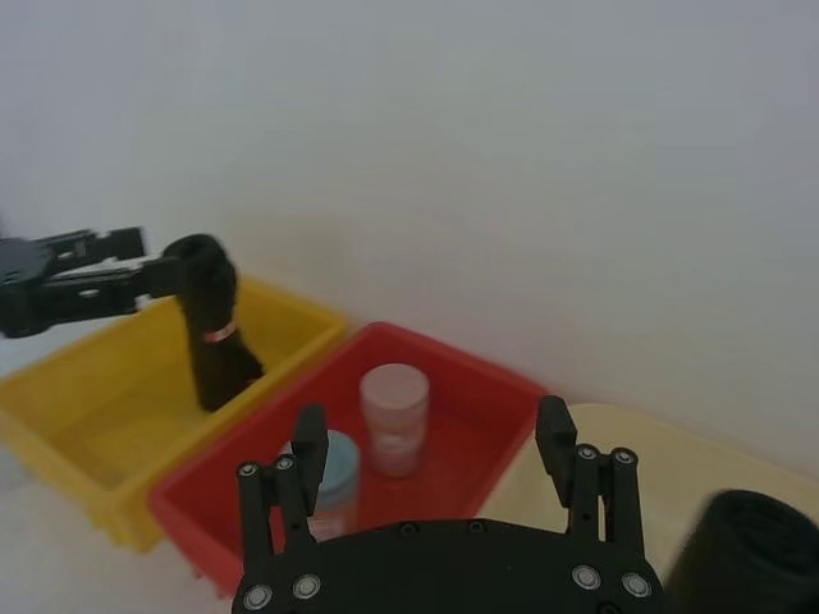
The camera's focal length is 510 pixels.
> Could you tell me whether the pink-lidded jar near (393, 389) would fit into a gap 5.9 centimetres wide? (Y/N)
Y
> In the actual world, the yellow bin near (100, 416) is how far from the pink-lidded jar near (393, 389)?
Estimated: 27.5 centimetres.
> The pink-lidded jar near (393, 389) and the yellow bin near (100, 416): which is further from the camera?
My answer is the yellow bin.
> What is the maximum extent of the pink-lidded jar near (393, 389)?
8.9 centimetres, roughly.
